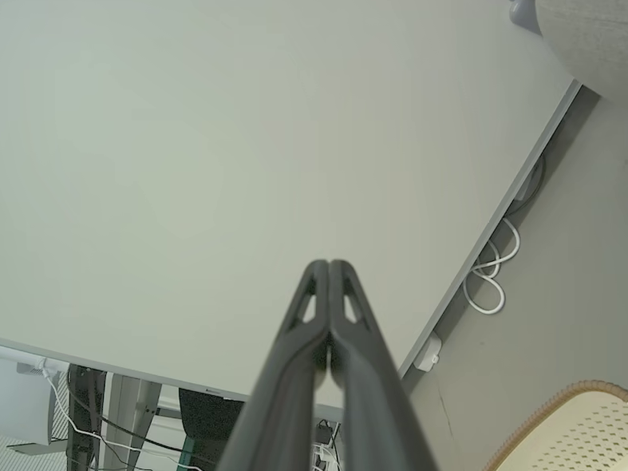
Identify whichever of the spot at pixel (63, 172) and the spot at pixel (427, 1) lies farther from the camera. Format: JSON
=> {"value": "spot at pixel (63, 172)"}
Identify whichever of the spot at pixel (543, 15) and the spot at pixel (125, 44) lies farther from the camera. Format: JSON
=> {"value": "spot at pixel (125, 44)"}
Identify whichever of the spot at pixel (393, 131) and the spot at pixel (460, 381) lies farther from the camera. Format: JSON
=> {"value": "spot at pixel (460, 381)"}
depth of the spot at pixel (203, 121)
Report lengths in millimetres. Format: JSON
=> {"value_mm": 674}
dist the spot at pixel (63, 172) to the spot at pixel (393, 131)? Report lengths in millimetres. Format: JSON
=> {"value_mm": 587}
